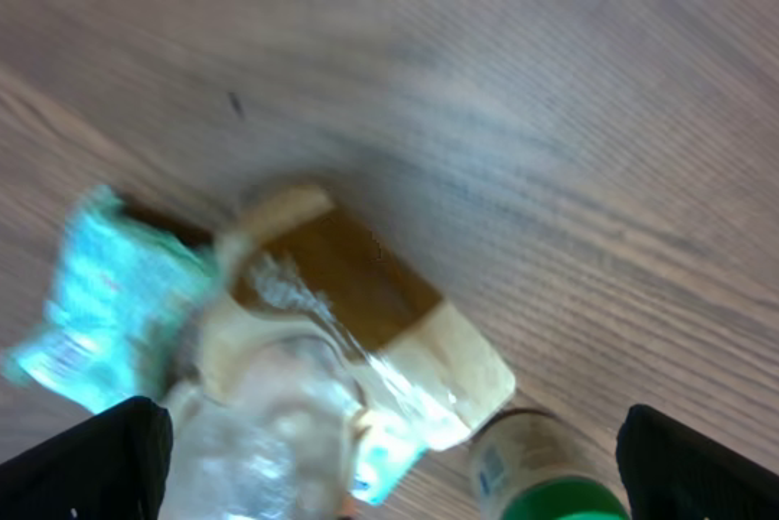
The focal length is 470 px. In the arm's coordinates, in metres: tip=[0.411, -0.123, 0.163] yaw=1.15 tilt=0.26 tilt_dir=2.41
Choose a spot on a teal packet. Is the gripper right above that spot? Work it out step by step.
Teal packet: pixel (136, 275)
Going straight down, the gripper lands at: (369, 302)
Error right in the image ≈ -0.108 m
Error up in the image ≈ 0.000 m
Image right, in the arm's axes = (cos(yaw), sin(yaw)) = (cos(1.15), sin(1.15)) = (0.408, 0.913)
Image up, in the arm's axes = (-sin(yaw), cos(yaw)) = (-0.913, 0.408)
Move = error right * image right + error up * image up = -0.108 * (0.408, 0.913) + 0.000 * (-0.913, 0.408) = (-0.044, -0.099) m
Goal = tip + move = (0.411, -0.123) + (-0.044, -0.099) = (0.367, -0.222) m
Distance to move = sqrt((-0.044)^2 + (-0.099)^2) = 0.108 m
Lined up (within 0.02 m)? 0.108 >= 0.02, so no
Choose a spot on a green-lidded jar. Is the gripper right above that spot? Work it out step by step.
Green-lidded jar: pixel (534, 484)
Going straight down, the gripper lands at: (369, 302)
Error right in the image ≈ 0.080 m
Error up in the image ≈ -0.099 m
Image right, in the arm's axes = (cos(yaw), sin(yaw)) = (cos(1.15), sin(1.15)) = (0.408, 0.913)
Image up, in the arm's axes = (-sin(yaw), cos(yaw)) = (-0.913, 0.408)
Move = error right * image right + error up * image up = 0.080 * (0.408, 0.913) + (-0.099) * (-0.913, 0.408) = (0.123, 0.033) m
Goal = tip + move = (0.411, -0.123) + (0.123, 0.033) = (0.534, -0.090) m
Distance to move = sqrt(0.123^2 + 0.033^2) = 0.127 m
Lined up (within 0.02 m)? 0.127 >= 0.02, so no
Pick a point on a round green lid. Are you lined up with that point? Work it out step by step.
Round green lid: pixel (559, 497)
Going straight down, the gripper lands at: (369, 302)
Error right in the image ≈ 0.088 m
Error up in the image ≈ -0.098 m
Image right, in the arm's axes = (cos(yaw), sin(yaw)) = (cos(1.15), sin(1.15)) = (0.408, 0.913)
Image up, in the arm's axes = (-sin(yaw), cos(yaw)) = (-0.913, 0.408)
Move = error right * image right + error up * image up = 0.088 * (0.408, 0.913) + (-0.098) * (-0.913, 0.408) = (0.125, 0.040) m
Goal = tip + move = (0.411, -0.123) + (0.125, 0.040) = (0.536, -0.083) m
Distance to move = sqrt(0.125^2 + 0.040^2) = 0.131 m
Lined up (within 0.02 m)? 0.131 >= 0.02, so no
